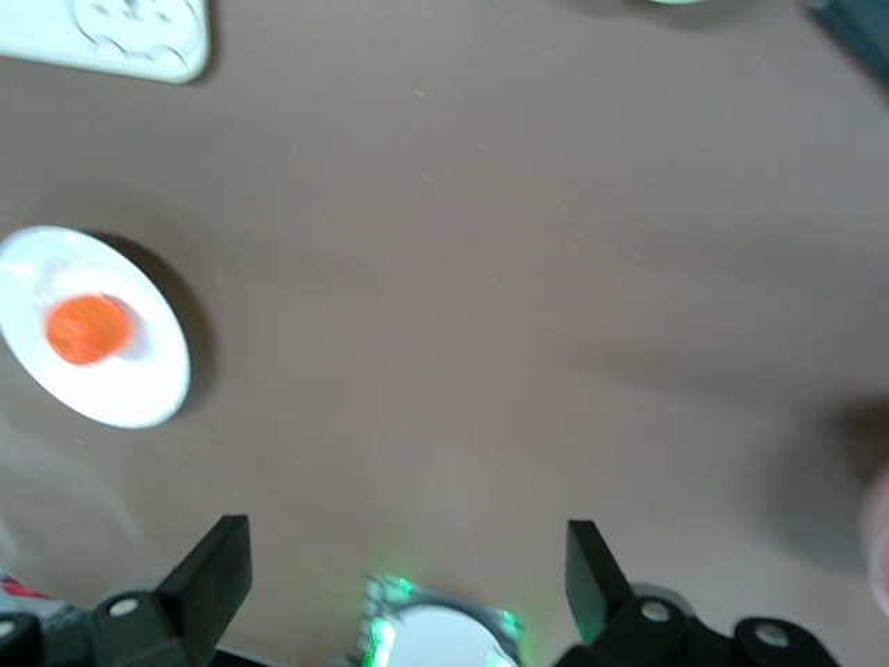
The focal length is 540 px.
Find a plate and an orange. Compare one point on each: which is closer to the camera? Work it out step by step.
Plate: pixel (140, 395), depth ~ 59.8 cm
Orange: pixel (88, 328), depth ~ 51.9 cm
Compare the depths: 51.9 < 59.8
Closer to the camera: orange
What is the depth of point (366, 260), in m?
0.487
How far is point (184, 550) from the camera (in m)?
0.731
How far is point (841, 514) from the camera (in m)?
0.493
